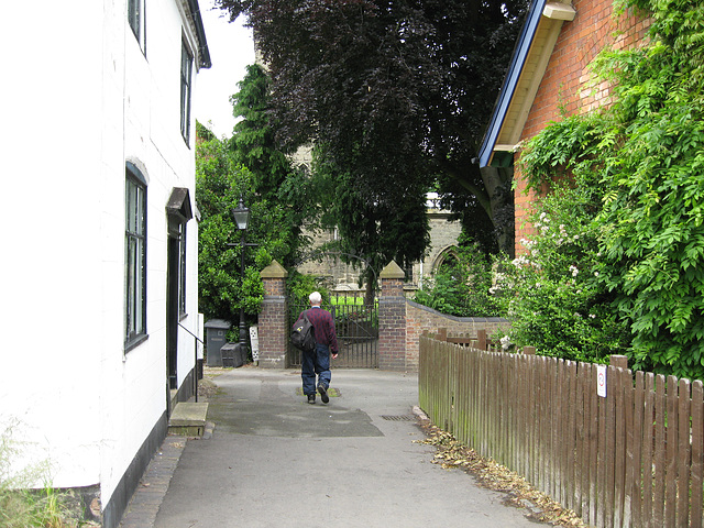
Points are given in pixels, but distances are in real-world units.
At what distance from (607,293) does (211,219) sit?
39.7 ft

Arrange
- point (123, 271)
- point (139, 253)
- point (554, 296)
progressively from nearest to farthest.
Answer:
1. point (123, 271)
2. point (139, 253)
3. point (554, 296)

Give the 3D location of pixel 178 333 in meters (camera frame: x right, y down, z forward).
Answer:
(-2.57, 1.04, 9.58)

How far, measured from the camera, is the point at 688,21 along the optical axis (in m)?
6.14

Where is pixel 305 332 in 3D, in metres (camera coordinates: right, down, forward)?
(-0.76, 1.11, 10.47)

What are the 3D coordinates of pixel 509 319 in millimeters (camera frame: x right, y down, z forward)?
(2260, 795, 9242)

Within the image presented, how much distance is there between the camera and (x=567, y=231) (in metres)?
7.58

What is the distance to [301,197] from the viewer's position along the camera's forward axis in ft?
66.8

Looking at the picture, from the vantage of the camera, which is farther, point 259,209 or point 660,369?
point 259,209

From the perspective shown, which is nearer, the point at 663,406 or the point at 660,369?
the point at 663,406

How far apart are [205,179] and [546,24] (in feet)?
37.2

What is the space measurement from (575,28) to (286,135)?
8.27m

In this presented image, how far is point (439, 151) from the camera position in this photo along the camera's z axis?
1745cm

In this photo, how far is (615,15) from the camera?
24.8 ft

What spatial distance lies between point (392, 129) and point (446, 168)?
3818 millimetres

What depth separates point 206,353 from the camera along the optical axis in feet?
56.6

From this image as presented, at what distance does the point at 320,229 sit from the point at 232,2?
11089mm

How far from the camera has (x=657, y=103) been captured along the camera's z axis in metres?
6.63

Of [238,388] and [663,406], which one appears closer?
[663,406]

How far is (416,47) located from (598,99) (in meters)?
6.80

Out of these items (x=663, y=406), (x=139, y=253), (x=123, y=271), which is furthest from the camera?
(x=139, y=253)

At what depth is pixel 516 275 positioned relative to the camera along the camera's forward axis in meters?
8.41

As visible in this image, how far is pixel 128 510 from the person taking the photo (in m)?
5.16
